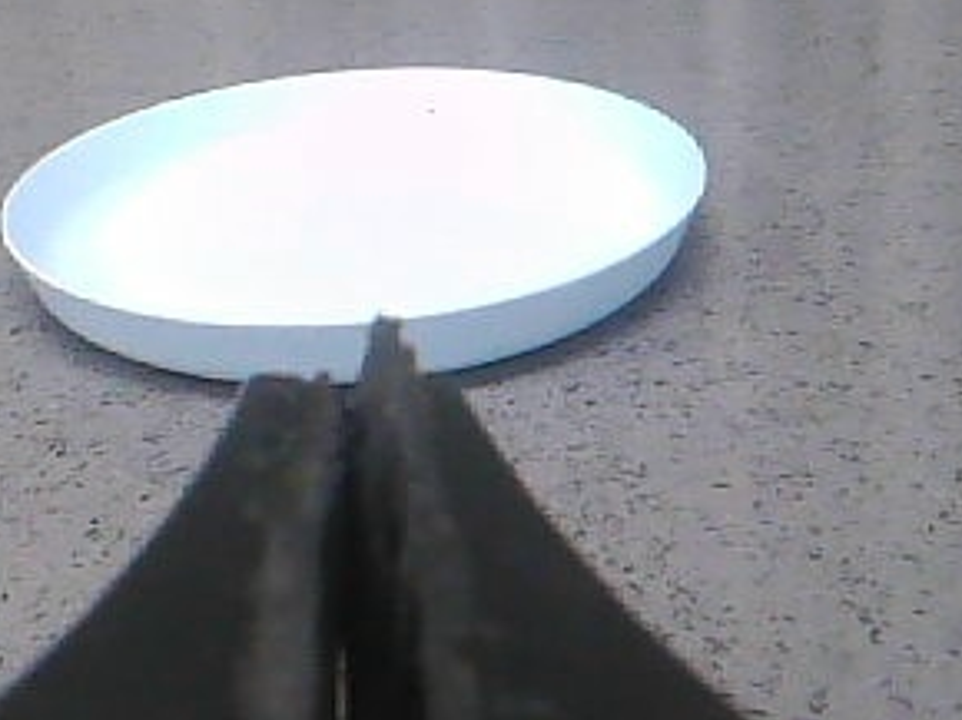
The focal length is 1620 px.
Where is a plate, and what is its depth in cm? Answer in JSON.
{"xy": [356, 207], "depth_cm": 46.7}
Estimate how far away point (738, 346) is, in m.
0.370
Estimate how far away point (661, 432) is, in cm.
33.6
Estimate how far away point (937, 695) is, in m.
0.253
